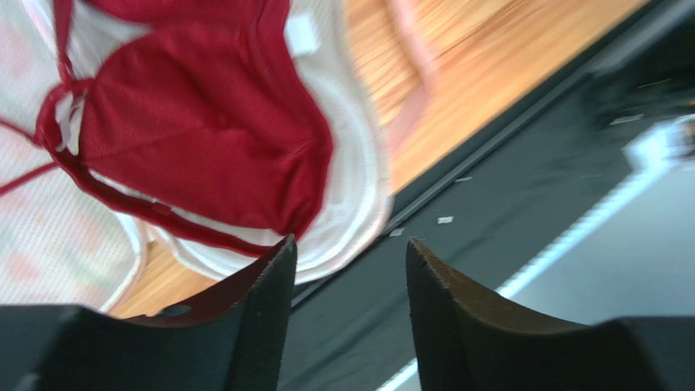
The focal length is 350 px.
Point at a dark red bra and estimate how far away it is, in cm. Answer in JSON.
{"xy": [206, 133], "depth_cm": 22.7}
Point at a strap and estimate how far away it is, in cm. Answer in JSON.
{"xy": [402, 126], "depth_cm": 27.3}
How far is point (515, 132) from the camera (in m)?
0.30
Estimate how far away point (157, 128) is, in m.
0.22
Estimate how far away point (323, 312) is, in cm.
29.5
